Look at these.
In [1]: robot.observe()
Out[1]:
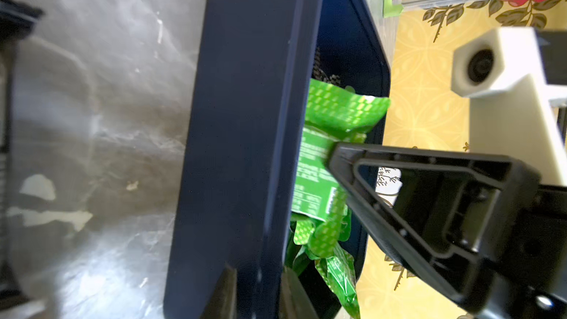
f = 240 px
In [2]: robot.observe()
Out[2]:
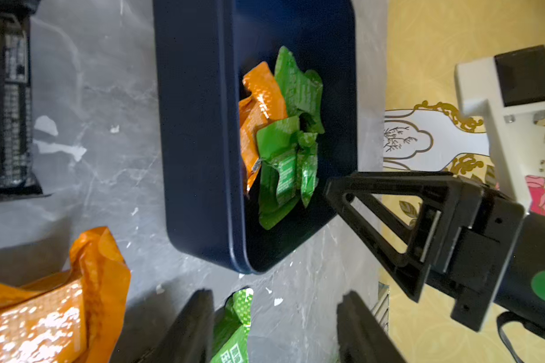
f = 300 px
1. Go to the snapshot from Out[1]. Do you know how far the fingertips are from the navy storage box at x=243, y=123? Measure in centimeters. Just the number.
6.0
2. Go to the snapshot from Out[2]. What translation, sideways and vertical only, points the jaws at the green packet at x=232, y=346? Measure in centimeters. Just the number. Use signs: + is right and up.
[-2.7, -13.0]
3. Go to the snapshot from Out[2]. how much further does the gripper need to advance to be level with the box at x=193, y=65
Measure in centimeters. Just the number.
9.7
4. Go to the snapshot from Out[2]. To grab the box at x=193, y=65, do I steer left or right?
left
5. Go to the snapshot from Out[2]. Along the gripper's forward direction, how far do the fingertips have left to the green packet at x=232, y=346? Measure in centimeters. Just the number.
6.4
